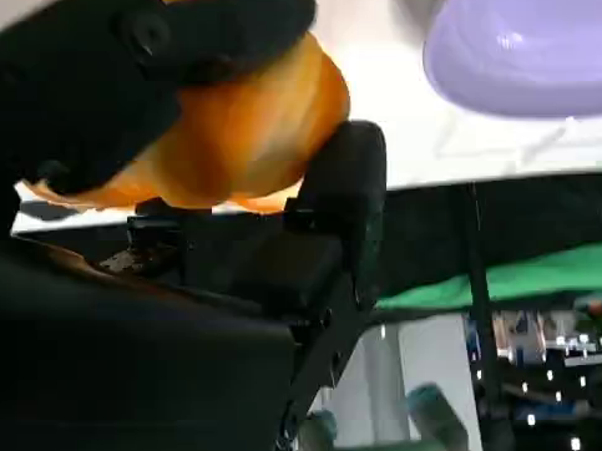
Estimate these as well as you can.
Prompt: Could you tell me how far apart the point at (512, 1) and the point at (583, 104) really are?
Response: About 80 millimeters.

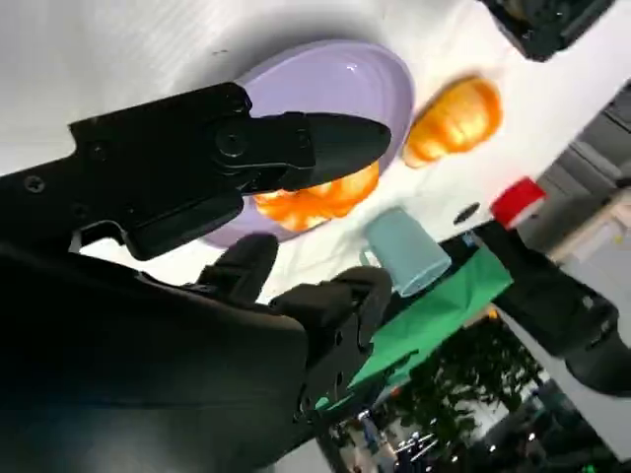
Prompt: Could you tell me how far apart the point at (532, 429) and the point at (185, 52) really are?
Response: About 5167 millimeters.

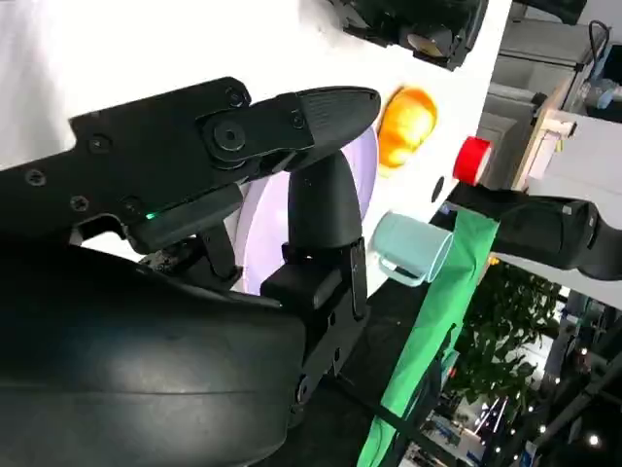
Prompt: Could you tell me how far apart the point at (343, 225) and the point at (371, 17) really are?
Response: About 181 millimeters.

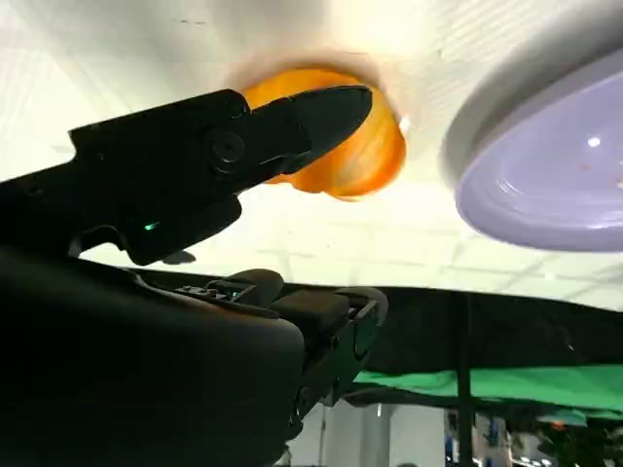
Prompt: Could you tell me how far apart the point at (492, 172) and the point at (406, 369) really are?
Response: About 607 millimeters.

